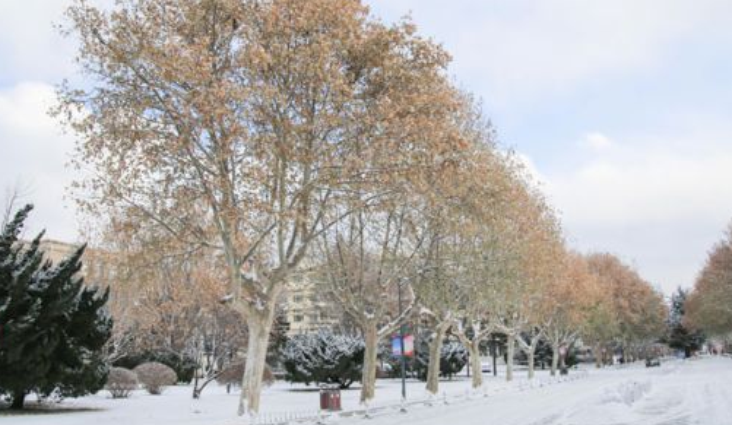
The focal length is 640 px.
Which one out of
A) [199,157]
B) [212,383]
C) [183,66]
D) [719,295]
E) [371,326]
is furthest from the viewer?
[719,295]

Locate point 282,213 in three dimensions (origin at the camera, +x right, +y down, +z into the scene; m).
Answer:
(-2.37, 0.04, 18.08)

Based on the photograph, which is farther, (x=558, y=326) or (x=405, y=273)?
(x=558, y=326)

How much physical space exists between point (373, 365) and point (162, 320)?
2211cm

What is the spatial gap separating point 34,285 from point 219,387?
23022 mm

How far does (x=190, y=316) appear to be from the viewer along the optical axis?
4281 centimetres

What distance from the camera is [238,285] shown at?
67.3ft

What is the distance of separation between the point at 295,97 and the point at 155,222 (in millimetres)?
7213

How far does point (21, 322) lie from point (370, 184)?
1255 cm

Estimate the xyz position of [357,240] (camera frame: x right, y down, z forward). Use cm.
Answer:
(-46, 141, 3276)

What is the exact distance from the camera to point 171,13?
1950 centimetres

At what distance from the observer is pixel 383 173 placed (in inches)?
805

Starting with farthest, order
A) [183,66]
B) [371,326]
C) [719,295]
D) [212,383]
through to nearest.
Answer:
[719,295] > [212,383] > [371,326] > [183,66]

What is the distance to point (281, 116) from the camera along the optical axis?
19448mm

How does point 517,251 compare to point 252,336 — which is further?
point 517,251

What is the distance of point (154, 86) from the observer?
19.4 metres

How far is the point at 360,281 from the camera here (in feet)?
94.3

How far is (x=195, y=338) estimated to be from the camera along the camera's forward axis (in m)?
44.4

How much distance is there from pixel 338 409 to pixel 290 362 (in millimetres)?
16804

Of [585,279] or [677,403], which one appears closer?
[677,403]

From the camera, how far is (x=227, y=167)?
20.9m

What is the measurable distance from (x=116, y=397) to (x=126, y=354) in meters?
15.2

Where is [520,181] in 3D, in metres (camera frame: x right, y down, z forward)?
(8.52, -1.71, 35.54)
